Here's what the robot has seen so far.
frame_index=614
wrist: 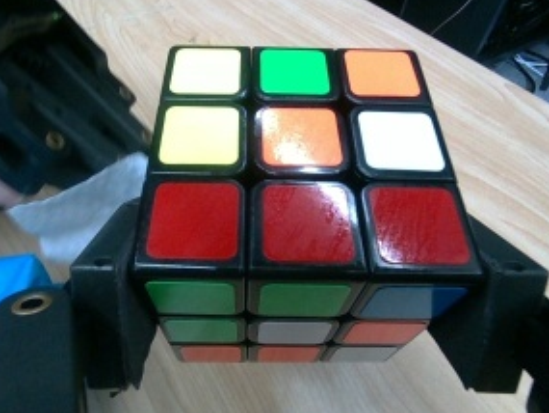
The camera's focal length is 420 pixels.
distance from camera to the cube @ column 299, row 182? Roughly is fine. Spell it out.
Three inches.
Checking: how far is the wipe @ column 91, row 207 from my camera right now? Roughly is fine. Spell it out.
Five inches.
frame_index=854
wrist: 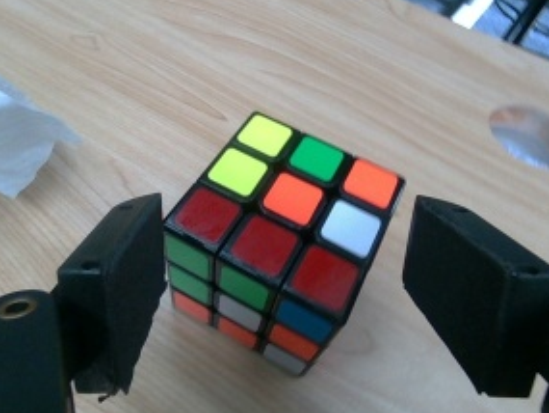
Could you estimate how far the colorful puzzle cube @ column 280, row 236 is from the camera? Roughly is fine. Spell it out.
Four inches.
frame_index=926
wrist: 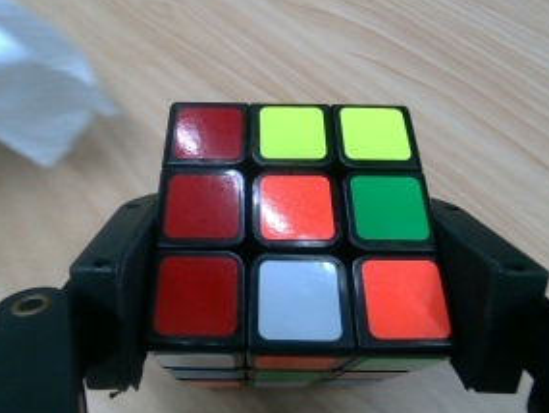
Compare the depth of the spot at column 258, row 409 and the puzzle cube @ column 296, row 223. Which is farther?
The spot at column 258, row 409.
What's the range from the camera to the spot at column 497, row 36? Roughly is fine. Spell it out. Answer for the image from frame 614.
Fifty-eight inches.
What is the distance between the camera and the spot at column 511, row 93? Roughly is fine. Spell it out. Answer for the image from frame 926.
Eight inches.
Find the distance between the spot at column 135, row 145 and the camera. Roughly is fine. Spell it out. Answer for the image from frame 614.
Six inches.
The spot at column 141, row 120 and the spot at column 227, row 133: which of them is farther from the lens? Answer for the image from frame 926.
The spot at column 141, row 120.
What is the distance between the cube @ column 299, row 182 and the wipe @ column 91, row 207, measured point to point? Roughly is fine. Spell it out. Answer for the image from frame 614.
Three inches.
